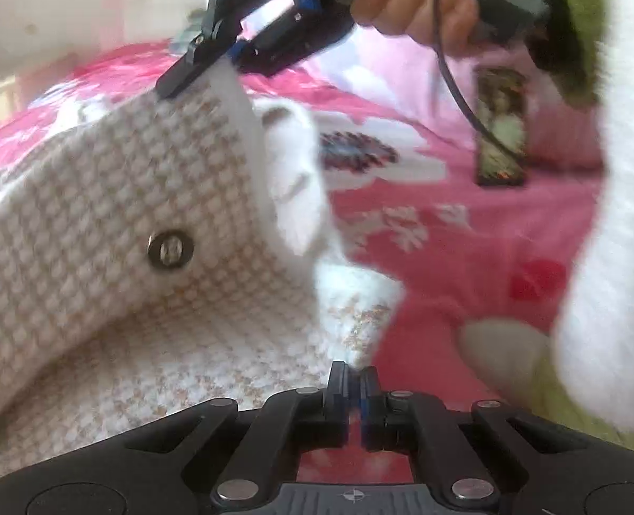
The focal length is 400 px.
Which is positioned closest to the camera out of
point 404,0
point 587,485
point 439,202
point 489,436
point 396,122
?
point 587,485

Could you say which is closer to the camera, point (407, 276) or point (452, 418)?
point (452, 418)

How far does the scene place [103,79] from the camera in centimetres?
81.1

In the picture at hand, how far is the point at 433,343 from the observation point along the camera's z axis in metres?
0.251

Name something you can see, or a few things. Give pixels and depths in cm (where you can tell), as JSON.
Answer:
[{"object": "pink floral bedspread", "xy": [461, 230], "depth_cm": 34.8}, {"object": "beige-and-white houndstooth knit garment", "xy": [90, 230]}]

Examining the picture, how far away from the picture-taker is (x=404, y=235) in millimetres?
339

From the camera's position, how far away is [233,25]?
0.692 ft

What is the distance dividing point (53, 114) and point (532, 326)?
2.923ft

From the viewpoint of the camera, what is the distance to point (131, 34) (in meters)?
1.060

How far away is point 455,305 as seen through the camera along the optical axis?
0.277 meters

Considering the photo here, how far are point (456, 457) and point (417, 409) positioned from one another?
2.4 centimetres

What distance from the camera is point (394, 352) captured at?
24.5 centimetres

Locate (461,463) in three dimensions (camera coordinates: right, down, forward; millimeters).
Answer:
(26, 38, 63)

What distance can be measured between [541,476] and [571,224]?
0.393 metres

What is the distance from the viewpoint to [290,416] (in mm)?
87

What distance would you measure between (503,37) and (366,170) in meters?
0.231

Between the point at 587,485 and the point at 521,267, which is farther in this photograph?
the point at 521,267

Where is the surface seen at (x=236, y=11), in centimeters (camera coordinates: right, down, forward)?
(-5.2, -14.9, 20.4)
